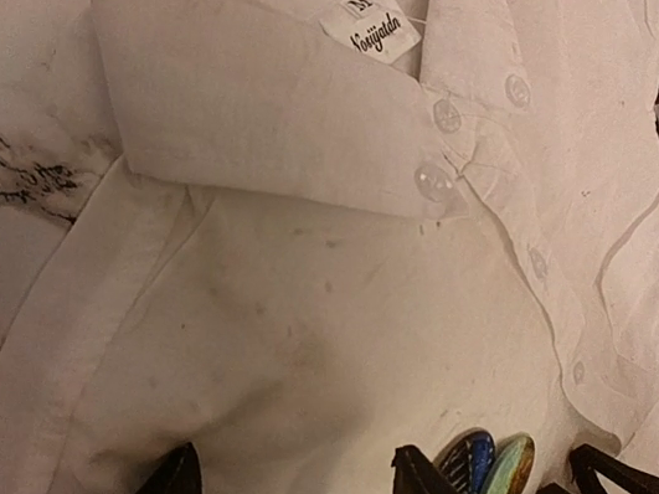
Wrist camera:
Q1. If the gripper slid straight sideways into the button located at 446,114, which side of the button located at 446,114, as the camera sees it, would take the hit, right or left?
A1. Left.

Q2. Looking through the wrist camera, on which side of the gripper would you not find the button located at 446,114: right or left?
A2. Left.

